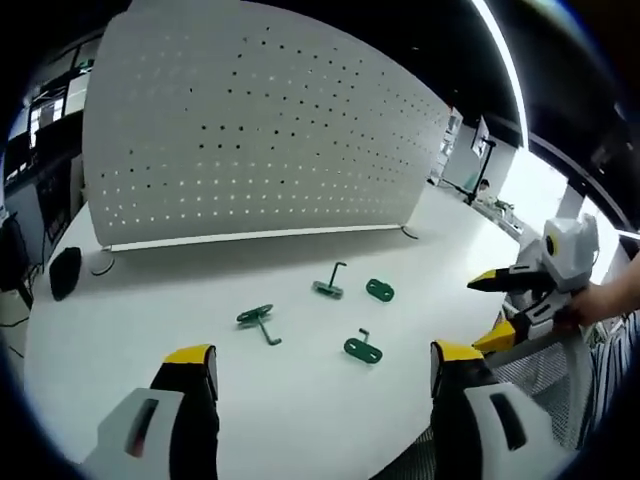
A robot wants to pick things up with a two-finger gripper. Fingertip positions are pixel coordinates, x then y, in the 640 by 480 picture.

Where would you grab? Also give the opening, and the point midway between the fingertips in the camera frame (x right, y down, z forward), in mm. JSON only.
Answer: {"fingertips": [[320, 275], [344, 289]], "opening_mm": 40, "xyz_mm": [14, 51, 295]}

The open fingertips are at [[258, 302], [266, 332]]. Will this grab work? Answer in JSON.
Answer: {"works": true}

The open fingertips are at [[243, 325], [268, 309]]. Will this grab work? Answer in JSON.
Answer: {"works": false, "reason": "finger_hits_object"}

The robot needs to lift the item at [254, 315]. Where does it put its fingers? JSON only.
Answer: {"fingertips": [[250, 333], [258, 304]]}

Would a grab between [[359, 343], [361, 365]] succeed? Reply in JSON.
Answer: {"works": true}

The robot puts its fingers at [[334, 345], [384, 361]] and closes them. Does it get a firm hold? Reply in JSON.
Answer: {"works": true}

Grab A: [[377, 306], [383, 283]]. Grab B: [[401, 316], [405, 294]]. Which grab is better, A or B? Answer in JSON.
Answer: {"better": "A", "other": "misses"}

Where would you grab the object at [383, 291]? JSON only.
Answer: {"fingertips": [[357, 278], [400, 306]]}

